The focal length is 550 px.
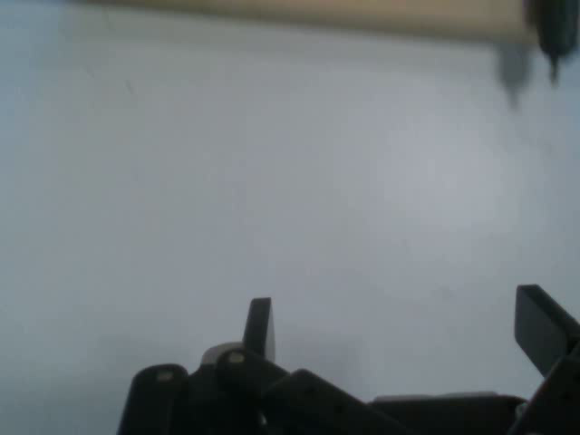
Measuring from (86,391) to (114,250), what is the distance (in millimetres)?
73

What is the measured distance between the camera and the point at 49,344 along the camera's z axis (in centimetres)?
28.5

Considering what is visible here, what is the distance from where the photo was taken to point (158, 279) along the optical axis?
29.7 centimetres

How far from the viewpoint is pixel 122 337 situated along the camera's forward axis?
0.289m

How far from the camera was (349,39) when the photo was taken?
345 millimetres

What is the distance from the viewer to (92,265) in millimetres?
296

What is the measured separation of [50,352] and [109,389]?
36 mm

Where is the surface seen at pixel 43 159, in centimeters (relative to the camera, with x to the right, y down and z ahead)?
(-13.7, -3.2, 30.7)

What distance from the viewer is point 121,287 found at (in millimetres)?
295

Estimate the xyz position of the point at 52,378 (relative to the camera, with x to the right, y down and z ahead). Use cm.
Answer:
(-12.1, 8.2, 28.1)

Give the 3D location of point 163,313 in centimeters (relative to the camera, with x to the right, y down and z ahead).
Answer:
(-6.8, 5.2, 29.4)

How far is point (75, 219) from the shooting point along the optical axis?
0.987 ft

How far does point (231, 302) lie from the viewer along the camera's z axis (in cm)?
29.8

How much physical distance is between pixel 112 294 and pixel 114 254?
0.071 ft

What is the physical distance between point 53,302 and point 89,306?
19mm

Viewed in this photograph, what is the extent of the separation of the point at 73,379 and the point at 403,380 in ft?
0.567

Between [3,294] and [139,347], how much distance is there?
76mm

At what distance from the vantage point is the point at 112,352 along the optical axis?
28.7cm
